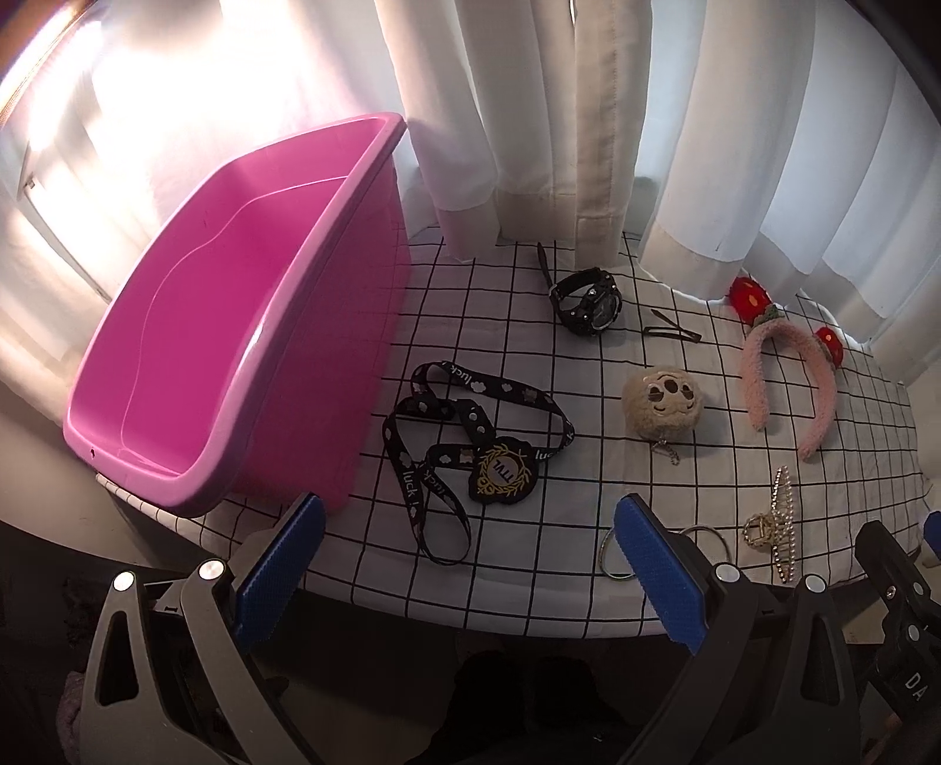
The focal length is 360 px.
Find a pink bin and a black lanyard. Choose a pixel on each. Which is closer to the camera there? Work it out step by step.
Pink bin: pixel (259, 391), depth ≈ 13.8 cm
Black lanyard: pixel (501, 463), depth ≈ 29.1 cm
Depths: 13.8 < 29.1
Closer: pink bin
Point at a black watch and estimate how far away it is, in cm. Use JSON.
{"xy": [596, 312], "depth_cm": 31.3}
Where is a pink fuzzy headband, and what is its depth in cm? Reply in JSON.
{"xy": [756, 301], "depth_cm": 30.8}
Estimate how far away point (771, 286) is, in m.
0.335
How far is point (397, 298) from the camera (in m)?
0.364
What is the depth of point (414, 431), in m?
0.320
